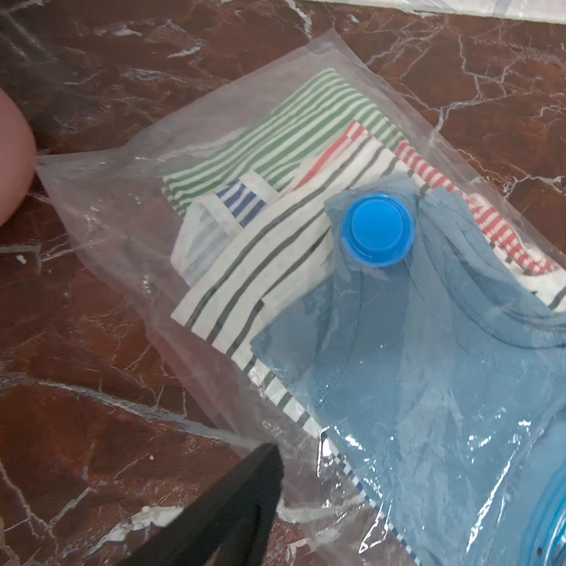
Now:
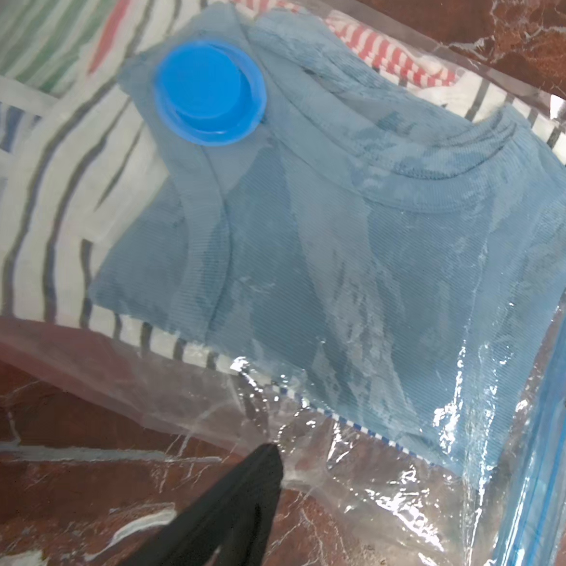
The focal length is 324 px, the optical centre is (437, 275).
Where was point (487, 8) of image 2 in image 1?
[565, 155]
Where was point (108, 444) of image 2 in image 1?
[246, 433]
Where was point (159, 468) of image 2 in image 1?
hidden
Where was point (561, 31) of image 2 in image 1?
out of view
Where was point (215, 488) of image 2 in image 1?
on the gripper
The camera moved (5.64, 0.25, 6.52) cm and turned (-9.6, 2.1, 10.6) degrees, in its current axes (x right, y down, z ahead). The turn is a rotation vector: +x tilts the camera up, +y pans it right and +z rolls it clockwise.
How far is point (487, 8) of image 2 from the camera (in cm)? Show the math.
In image 1: (565, 155)
Lens distortion: small, but non-square pixels can throw off triangulation
Depth by eye ≈ 26.6 cm
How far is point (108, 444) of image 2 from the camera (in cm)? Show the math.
In image 1: (246, 433)
Lens distortion: small, but non-square pixels can throw off triangulation
Depth by eye ≈ 18.3 cm
